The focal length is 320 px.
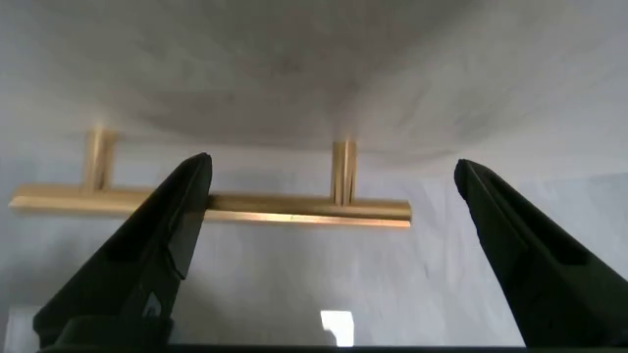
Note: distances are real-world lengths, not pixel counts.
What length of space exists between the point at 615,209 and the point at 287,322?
587 millimetres

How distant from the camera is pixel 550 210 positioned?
538 mm

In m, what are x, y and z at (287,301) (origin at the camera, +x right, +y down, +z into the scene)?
(-0.039, 0.202, 0.518)

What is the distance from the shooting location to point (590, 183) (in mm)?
546

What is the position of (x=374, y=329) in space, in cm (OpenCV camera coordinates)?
(10.1, 24.9, 52.0)

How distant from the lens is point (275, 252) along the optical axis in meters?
0.520

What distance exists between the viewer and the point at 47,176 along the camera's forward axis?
511 millimetres

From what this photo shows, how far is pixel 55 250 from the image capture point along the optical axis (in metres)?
0.510

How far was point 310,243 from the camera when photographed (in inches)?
20.58

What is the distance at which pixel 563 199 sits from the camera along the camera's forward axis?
54.2cm

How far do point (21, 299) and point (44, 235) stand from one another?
0.103 metres

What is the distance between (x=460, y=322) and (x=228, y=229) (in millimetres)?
410

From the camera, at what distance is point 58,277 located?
50.6 cm

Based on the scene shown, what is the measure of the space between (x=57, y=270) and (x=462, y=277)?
2.147 ft

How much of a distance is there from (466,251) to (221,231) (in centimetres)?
40.6

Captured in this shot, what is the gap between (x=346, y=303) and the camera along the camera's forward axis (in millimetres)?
521

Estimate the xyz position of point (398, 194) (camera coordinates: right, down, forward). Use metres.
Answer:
(0.142, 0.029, 0.527)

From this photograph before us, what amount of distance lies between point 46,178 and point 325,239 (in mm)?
458
